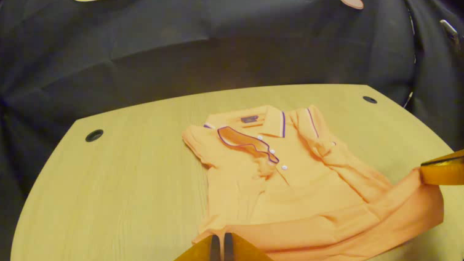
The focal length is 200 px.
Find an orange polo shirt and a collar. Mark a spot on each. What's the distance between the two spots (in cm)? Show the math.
Orange polo shirt: pixel (298, 197), depth ≈ 27.2 cm
Collar: pixel (263, 119), depth ≈ 44.2 cm
Gap across the image ≈ 16.9 cm
Depth gap = 44.2 - 27.2 = 17.0 cm
Total distance = √(gap across the image² + depth gap²) = √(16.9² + 17.0²) = 24.0 cm
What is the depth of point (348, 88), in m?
0.616
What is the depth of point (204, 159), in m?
0.342
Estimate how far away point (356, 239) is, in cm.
18.9
